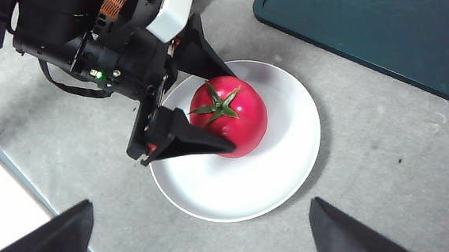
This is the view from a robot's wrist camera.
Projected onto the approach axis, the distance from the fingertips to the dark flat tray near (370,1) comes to 0.33 m.
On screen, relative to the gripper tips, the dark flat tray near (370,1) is higher.
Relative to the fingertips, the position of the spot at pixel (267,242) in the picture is lower.
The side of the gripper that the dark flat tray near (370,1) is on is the right.
